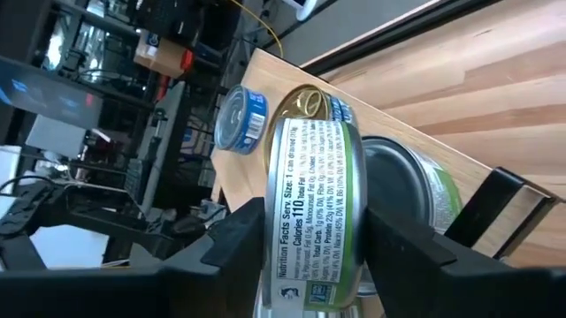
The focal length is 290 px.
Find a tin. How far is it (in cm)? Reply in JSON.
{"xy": [317, 185], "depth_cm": 9.4}
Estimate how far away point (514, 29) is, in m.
0.280
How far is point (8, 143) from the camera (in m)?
2.642
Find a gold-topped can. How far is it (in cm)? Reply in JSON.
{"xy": [307, 104], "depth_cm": 23.1}
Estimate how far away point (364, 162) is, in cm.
10.2
